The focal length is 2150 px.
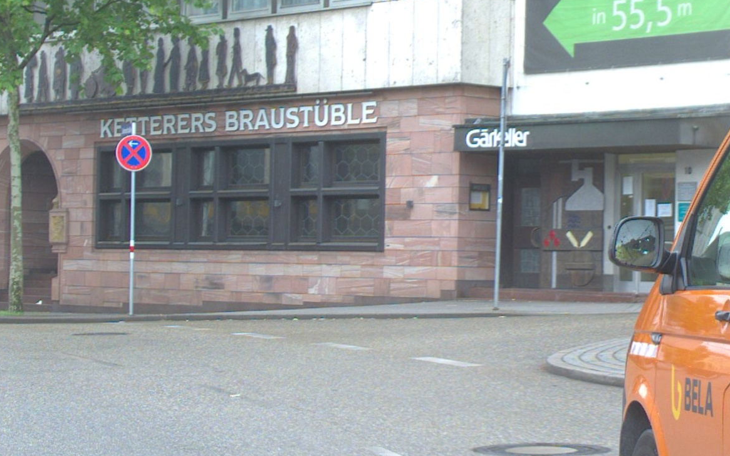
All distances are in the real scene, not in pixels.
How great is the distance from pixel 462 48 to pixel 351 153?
4.02 metres

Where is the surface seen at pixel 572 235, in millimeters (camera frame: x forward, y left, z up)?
(37396, -3614, -121)

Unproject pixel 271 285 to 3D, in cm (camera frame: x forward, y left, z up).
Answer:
(4212, 184, -113)

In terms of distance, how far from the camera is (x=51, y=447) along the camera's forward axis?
14.7m

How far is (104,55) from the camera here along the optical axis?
1568 inches

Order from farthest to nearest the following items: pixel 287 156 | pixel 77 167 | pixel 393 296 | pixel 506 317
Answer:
pixel 77 167, pixel 287 156, pixel 393 296, pixel 506 317

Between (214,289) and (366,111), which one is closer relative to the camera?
(366,111)

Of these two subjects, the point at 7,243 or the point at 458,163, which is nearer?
the point at 458,163

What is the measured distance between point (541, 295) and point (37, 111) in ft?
35.3

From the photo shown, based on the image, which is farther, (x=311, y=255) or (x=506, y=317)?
(x=311, y=255)

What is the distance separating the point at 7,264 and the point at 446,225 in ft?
48.6

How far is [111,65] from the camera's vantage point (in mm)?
45967

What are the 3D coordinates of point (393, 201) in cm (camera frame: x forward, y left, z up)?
(3983, -53, 49)

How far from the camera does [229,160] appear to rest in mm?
43886

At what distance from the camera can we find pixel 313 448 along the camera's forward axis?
1455 cm

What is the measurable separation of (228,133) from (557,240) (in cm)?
841

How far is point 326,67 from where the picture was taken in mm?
40552

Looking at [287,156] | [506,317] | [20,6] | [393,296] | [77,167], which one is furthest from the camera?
[77,167]

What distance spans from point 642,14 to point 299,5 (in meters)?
7.83

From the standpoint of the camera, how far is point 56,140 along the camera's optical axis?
158 ft

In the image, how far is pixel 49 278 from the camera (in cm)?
5015

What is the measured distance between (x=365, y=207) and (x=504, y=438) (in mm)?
25556

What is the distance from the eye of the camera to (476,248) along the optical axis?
37.9 m
